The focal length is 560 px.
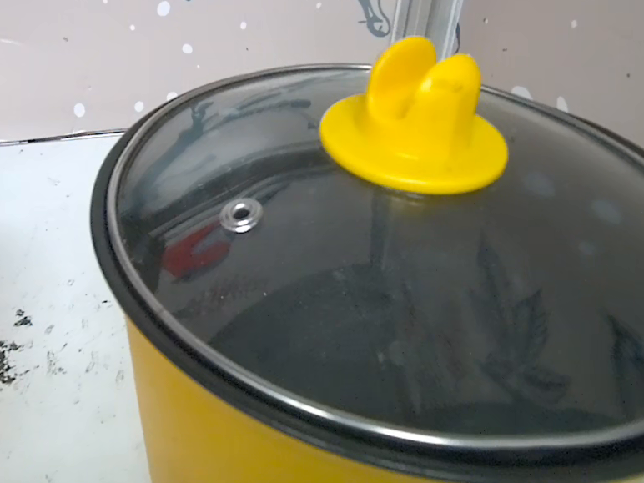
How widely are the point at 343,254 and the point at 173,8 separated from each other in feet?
1.254

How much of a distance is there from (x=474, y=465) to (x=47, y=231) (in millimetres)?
299

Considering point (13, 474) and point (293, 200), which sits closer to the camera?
point (293, 200)

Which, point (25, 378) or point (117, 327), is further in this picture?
point (117, 327)

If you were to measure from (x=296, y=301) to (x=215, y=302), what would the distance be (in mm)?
17

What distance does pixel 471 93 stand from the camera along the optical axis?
14.4 cm

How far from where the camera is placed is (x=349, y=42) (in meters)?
0.512

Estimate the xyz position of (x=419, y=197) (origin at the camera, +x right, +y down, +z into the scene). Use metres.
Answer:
(0.022, -0.010, 0.141)

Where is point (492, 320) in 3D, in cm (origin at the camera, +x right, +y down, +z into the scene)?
(3.3, 1.5, 12.1)

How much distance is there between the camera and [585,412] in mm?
111

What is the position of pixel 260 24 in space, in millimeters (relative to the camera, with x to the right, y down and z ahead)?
(-55, -171, 474)

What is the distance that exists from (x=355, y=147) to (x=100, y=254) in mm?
69

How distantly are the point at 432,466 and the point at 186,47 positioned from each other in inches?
16.87

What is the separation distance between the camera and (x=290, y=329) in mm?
113

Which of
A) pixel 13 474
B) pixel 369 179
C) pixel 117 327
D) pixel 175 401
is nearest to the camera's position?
pixel 175 401

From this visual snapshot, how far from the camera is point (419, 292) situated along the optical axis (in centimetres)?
12.3

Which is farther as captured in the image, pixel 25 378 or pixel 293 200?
pixel 25 378

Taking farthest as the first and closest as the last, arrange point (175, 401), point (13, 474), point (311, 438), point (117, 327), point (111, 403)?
1. point (117, 327)
2. point (111, 403)
3. point (13, 474)
4. point (175, 401)
5. point (311, 438)

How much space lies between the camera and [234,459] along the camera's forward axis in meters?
0.122

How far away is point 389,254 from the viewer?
12.8cm

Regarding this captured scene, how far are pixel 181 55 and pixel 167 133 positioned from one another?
0.320 meters

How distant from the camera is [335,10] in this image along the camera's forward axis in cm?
49.2

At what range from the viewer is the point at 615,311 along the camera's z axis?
0.131 metres
